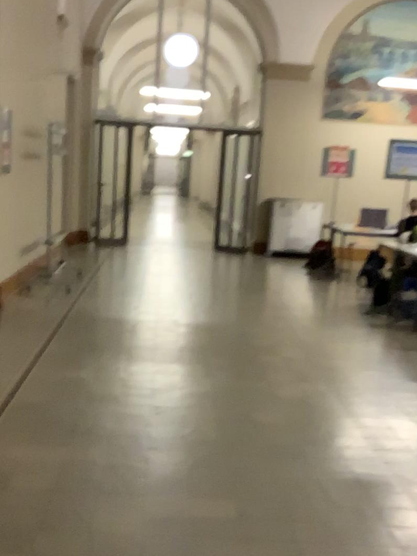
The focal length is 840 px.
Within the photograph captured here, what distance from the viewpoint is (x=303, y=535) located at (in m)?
3.21

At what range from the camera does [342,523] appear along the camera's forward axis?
3352 mm

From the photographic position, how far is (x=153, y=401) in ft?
15.8

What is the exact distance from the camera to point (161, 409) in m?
4.70

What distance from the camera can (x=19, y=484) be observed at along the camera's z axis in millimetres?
3497

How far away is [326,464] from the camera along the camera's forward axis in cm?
404

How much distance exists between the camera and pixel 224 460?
13.1 feet
